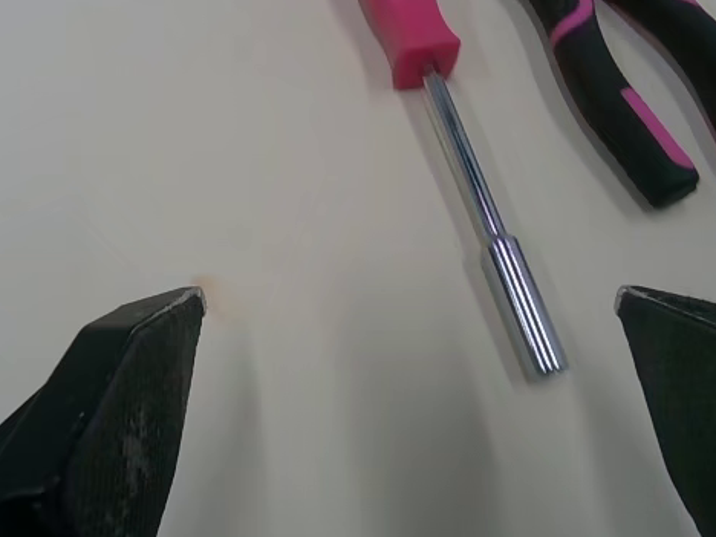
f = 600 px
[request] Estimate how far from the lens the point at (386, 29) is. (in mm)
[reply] Around 164 millimetres.
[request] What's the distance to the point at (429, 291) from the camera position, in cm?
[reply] Close to 14.8 centimetres.
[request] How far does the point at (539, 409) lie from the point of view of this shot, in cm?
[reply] Depth: 13.9 centimetres.
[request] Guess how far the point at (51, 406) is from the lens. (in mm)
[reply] Roughly 62 millimetres from the viewpoint.
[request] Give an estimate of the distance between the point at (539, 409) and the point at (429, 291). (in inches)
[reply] It's about 1.5 inches.
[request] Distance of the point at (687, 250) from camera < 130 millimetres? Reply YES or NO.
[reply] NO
